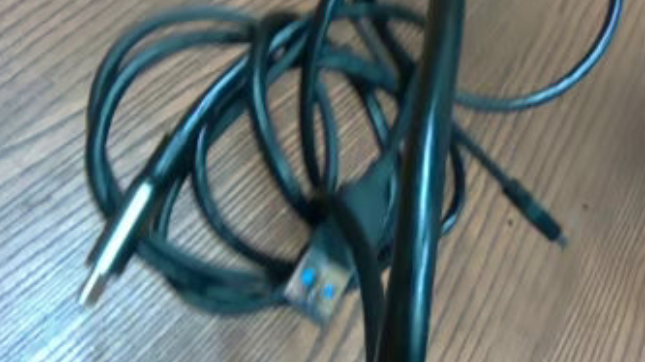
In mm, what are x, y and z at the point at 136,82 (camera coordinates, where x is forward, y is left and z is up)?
(347, 97, 52)

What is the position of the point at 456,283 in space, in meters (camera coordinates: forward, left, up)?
(0.346, -0.075, -0.057)

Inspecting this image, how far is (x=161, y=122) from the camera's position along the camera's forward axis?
340 mm

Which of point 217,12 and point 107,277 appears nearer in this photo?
point 107,277

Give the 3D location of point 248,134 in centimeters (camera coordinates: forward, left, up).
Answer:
(35.2, 3.9, 2.5)

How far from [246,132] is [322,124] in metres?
0.04

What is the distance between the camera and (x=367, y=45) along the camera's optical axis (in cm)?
40.2

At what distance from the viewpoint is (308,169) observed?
0.35 meters

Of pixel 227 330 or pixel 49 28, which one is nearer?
pixel 227 330

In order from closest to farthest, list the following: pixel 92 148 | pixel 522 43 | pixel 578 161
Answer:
pixel 92 148 < pixel 578 161 < pixel 522 43

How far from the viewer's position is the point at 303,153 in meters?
0.35

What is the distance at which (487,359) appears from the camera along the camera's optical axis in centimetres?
33.1

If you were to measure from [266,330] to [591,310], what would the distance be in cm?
19.7

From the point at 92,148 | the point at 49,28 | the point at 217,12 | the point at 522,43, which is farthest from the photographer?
the point at 522,43

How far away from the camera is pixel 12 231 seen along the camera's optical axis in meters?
0.30

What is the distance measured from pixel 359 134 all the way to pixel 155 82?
116mm

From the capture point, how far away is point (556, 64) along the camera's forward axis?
453 millimetres

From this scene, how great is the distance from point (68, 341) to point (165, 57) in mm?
159

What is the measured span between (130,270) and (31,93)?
0.10 meters

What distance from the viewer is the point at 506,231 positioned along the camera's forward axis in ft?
1.22

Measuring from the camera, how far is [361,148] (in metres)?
0.37

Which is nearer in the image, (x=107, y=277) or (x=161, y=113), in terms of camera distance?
(x=107, y=277)

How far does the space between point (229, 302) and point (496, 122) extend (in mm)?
212
